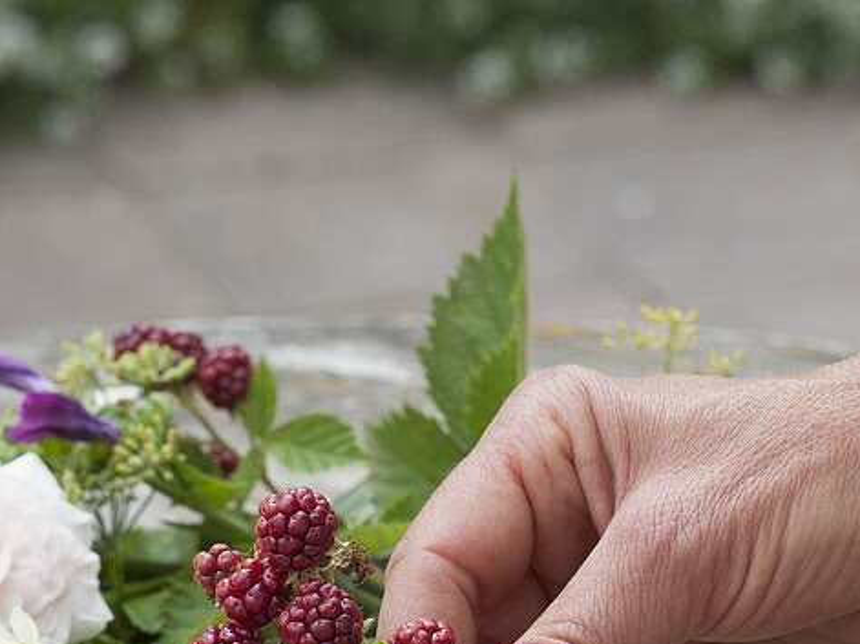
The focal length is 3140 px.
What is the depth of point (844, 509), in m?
0.82
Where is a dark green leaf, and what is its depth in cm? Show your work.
Pixel: (479, 322)
Edges: (453, 435), (517, 185)
Apparent span = sqrt((517 - 453)^2 + (435 - 185)^2) = 258 px
True span ≈ 7.5 cm
Depth = focal length * true span / apparent span = 3140 * 7.5 / 258 = 91.3 cm
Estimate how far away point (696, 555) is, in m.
0.80
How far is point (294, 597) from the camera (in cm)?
71.8
